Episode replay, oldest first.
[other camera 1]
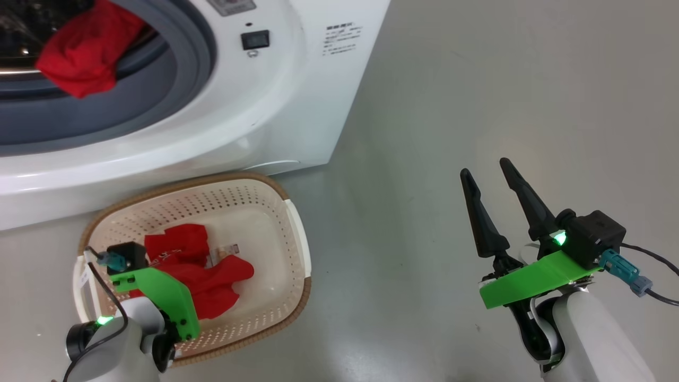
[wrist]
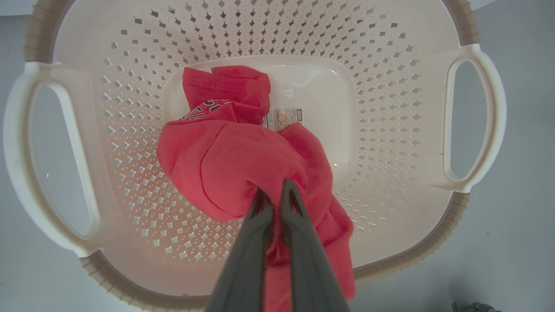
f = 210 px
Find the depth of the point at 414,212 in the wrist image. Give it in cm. approximately 17.7cm
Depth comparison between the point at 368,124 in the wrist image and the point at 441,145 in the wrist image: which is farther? the point at 368,124 in the wrist image
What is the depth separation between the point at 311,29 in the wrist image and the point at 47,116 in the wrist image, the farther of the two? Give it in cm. approximately 3.5cm
